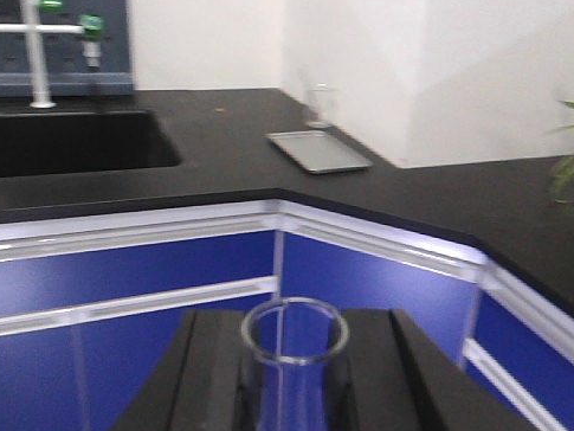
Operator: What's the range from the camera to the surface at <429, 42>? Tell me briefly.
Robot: The surface at <429, 42> lies at roughly 110 cm from the camera.
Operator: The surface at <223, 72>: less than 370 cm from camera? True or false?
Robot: true
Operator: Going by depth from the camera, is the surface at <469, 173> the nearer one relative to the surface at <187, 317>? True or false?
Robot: false
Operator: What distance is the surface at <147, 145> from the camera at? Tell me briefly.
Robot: Measured from the camera, the surface at <147, 145> is 147 cm away.
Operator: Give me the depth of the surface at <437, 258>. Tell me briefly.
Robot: Looking through the camera, the surface at <437, 258> is about 103 cm away.
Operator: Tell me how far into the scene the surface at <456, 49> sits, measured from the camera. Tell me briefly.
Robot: The surface at <456, 49> is at a depth of 113 cm.
